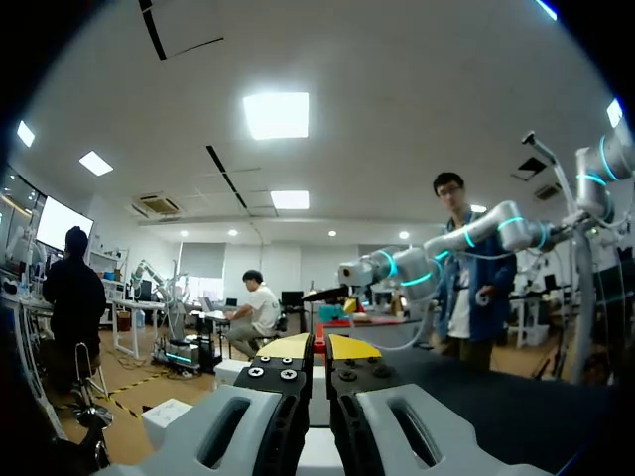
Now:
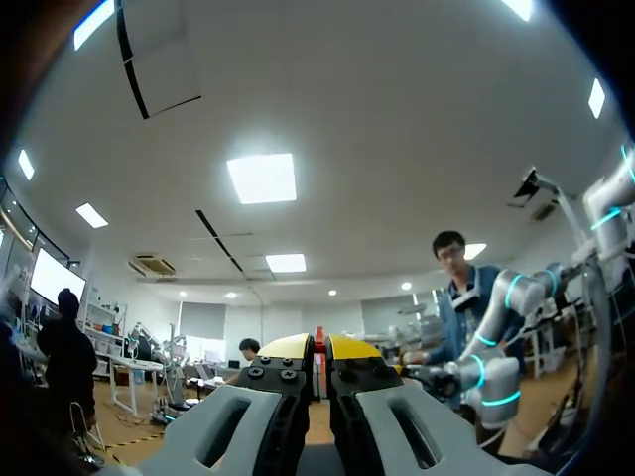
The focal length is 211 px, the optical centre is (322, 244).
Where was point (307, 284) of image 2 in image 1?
[308, 222]
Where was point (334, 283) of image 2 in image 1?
[335, 223]
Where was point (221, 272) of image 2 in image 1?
[225, 209]
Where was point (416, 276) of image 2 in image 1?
[414, 226]
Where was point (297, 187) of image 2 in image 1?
[309, 125]
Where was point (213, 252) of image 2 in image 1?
[219, 188]
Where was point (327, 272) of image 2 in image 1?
[330, 212]
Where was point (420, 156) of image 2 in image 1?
[431, 109]
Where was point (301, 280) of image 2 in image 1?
[303, 218]
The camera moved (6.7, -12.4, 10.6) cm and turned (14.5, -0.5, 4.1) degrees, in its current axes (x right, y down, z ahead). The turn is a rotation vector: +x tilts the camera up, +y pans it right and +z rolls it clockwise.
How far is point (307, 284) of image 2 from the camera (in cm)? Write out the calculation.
Same point in image 1: (308, 222)
Lens distortion: small
With the camera's turn undone = (308, 222) rotated by (-14.5, 0.5, -4.1) degrees = (310, 277)
Parallax in y = 277 - 284 = -7 px, too small to triangulate
Depth by eye: about 405.5 cm
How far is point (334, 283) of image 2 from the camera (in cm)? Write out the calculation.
Same point in image 1: (335, 223)
Lens distortion: small
With the camera's turn undone = (335, 223) rotated by (-14.5, 0.5, -4.1) degrees = (337, 276)
Parallax in y = 276 - 283 = -7 px, too small to triangulate
Depth by eye: about 413.4 cm
